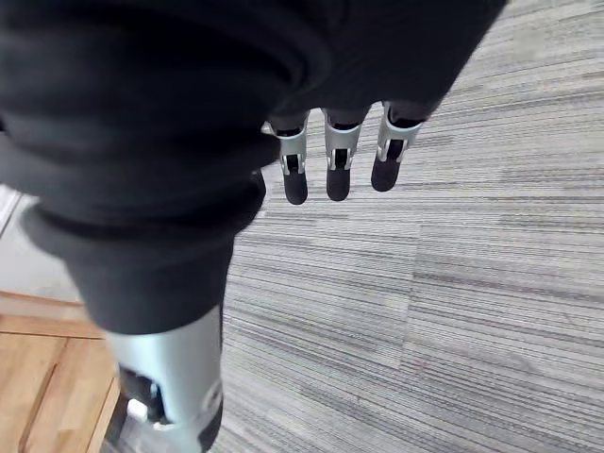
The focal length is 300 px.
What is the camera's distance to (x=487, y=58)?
0.54m

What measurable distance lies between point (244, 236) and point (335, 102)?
0.67 meters

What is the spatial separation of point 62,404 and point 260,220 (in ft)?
1.78

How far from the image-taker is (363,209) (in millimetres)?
572

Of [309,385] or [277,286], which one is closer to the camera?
[309,385]

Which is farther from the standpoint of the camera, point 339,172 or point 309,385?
point 309,385

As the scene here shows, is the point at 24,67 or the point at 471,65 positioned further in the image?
the point at 471,65

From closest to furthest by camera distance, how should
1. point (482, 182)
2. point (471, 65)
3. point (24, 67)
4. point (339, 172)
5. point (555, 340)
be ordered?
1. point (24, 67)
2. point (339, 172)
3. point (555, 340)
4. point (482, 182)
5. point (471, 65)

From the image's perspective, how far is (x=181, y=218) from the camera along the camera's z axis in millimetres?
59

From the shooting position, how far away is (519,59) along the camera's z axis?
506 mm

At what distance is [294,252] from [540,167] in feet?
1.39

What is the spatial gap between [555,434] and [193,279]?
1.531 ft

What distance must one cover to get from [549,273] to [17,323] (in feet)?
2.70

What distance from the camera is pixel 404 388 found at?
0.43 metres

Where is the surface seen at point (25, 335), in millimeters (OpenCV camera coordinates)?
(-462, 167, 524)

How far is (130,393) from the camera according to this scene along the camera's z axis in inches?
3.00

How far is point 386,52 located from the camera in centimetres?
6.5

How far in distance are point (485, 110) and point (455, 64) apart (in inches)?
21.77

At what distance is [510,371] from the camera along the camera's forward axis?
1.221 ft

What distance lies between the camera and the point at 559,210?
1.325 ft

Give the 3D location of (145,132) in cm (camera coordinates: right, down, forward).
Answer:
(-2.3, -1.7, 4.8)

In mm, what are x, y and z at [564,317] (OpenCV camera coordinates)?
(338, 94, 362)

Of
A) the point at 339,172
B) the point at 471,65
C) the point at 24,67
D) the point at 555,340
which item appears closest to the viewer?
the point at 24,67
